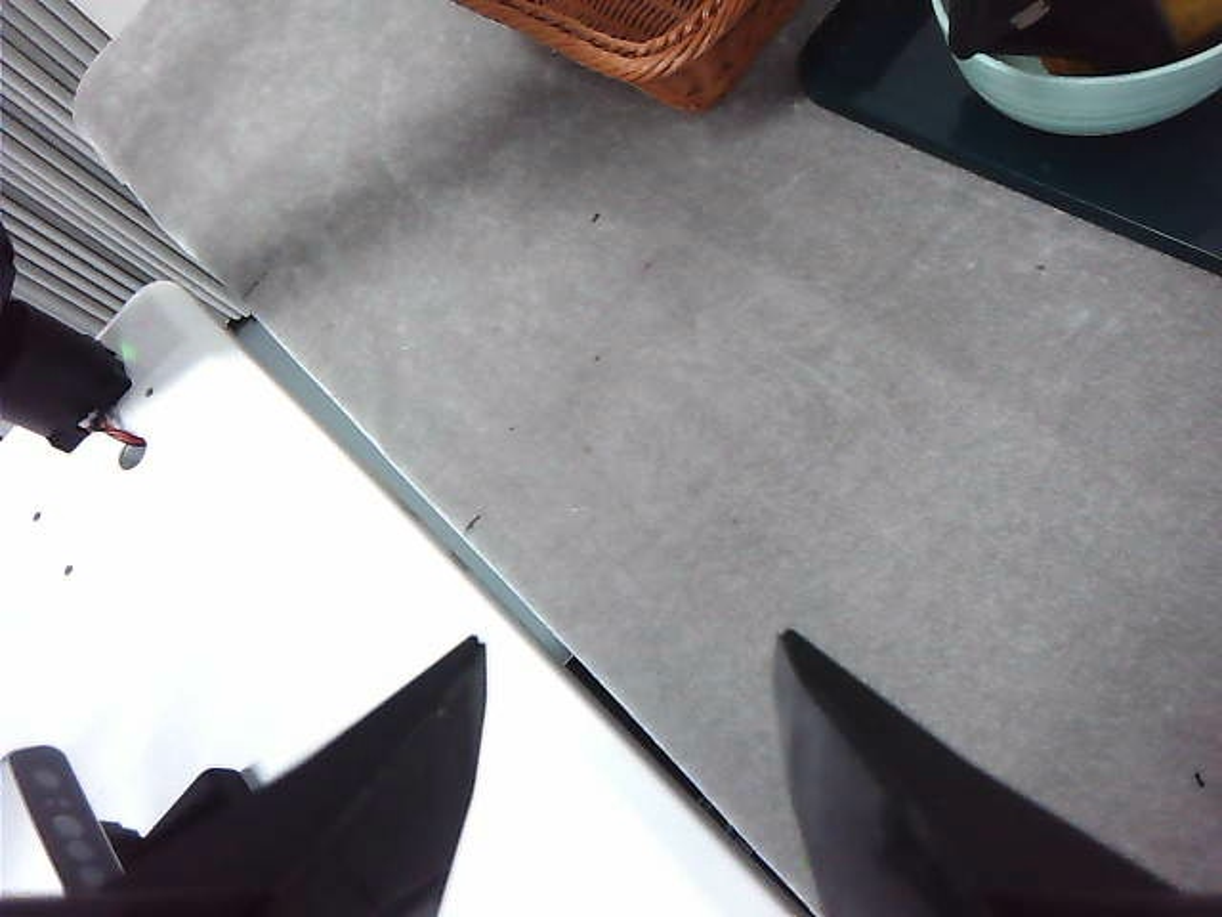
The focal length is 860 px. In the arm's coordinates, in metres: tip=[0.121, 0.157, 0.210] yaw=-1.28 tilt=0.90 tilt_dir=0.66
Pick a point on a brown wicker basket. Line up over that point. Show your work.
Brown wicker basket: at (684, 52)
Where the gripper would land: (865, 785)
Error right in the image ≈ -0.030 m
Error up in the image ≈ 0.270 m
Image right, in the arm's axes = (cos(yaw), sin(yaw)) = (cos(-1.28), sin(-1.28)) = (0.287, -0.958)
Image up, in the arm's axes = (-sin(yaw), cos(yaw)) = (0.958, 0.287)
Move = error right * image right + error up * image up = -0.030 * (0.287, -0.958) + 0.270 * (0.958, 0.287) = (0.250, 0.106) m
Target = tip + move = (0.121, 0.157) + (0.250, 0.106) = (0.371, 0.263) m
Distance to move = sqrt(0.250^2 + 0.106^2) = 0.272 m
Lined up before moving (within 0.02 m)? 0.272 >= 0.02, so no
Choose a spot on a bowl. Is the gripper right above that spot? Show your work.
Bowl: at (1083, 106)
Where the gripper would land: (865, 785)
Error right in the image ≈ 0.103 m
Error up in the image ≈ 0.208 m
Image right, in the arm's axes = (cos(yaw), sin(yaw)) = (cos(-1.28), sin(-1.28)) = (0.287, -0.958)
Image up, in the arm's axes = (-sin(yaw), cos(yaw)) = (0.958, 0.287)
Move = error right * image right + error up * image up = 0.103 * (0.287, -0.958) + 0.208 * (0.958, 0.287) = (0.229, -0.039) m
Target = tip + move = (0.121, 0.157) + (0.229, -0.039) = (0.350, 0.118) m
Distance to move = sqrt(0.229^2 + (-0.039)^2) = 0.232 m
Lined up (within 0.02 m)? 0.232 >= 0.02, so no
